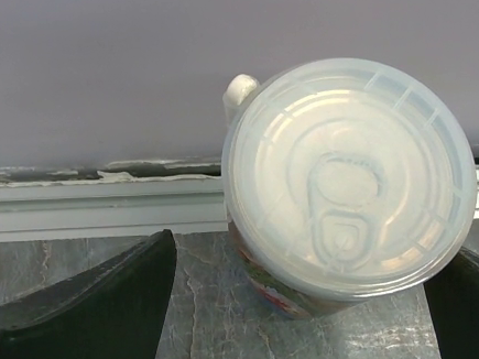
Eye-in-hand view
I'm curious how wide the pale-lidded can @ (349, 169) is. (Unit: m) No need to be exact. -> Around 0.06 m
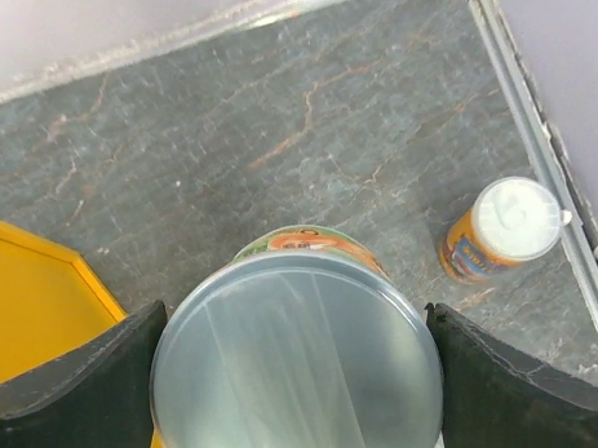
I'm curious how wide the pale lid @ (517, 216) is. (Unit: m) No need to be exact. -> Around 0.06 m
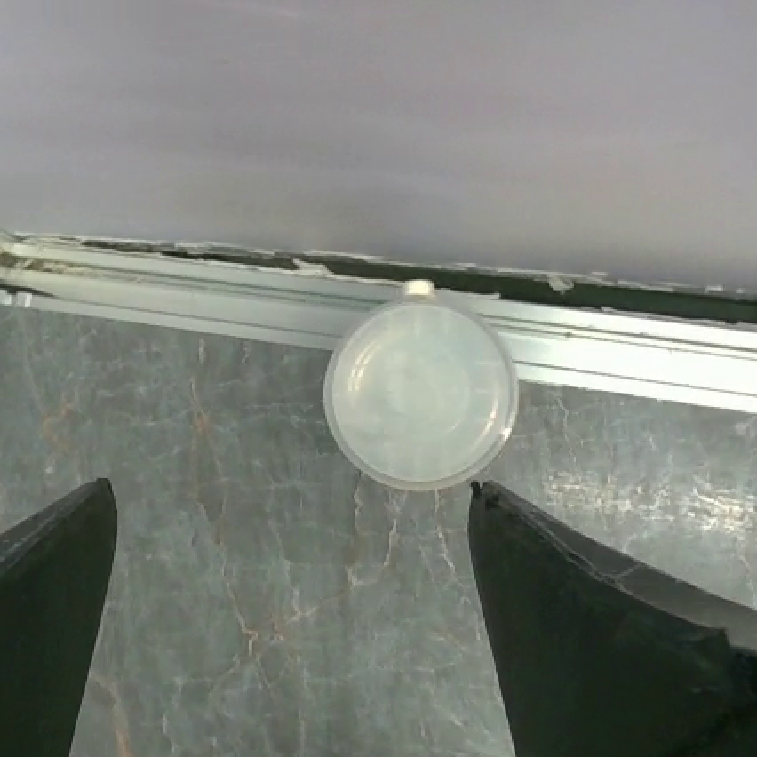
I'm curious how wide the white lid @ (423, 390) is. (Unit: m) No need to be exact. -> Around 0.06 m
